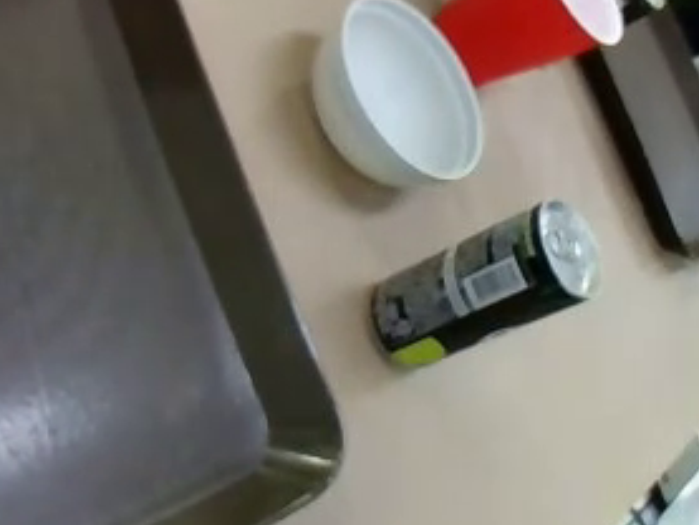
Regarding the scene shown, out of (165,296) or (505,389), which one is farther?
(505,389)

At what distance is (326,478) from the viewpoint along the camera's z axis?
0.392m

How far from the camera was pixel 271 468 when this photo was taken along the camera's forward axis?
15.93 inches

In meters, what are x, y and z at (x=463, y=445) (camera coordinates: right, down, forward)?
(0.064, 0.105, 0.515)

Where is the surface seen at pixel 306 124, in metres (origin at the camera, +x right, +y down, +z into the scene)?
(-0.025, -0.077, 0.507)

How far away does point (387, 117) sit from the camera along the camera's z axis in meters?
0.535

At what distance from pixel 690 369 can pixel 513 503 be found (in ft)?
1.140

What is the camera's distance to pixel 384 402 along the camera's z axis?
473 millimetres

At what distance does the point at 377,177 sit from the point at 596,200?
31.3cm

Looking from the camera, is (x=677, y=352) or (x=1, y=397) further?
(x=677, y=352)

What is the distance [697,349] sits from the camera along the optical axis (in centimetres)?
83.2

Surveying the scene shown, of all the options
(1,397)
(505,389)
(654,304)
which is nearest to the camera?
(1,397)

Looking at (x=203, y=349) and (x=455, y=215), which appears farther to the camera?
(x=455, y=215)

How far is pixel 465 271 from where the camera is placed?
1.421ft

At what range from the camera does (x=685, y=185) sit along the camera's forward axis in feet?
2.847

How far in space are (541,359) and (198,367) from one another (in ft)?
0.952

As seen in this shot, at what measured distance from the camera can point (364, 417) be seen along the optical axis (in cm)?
46.1

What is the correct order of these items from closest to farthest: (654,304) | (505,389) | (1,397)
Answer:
(1,397) → (505,389) → (654,304)

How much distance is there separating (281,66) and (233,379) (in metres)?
0.188

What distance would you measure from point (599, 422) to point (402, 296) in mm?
265

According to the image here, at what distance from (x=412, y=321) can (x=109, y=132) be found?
6.87 inches

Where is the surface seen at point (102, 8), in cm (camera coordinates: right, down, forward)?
(-12.2, -12.2, 42.4)

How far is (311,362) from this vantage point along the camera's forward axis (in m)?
0.404
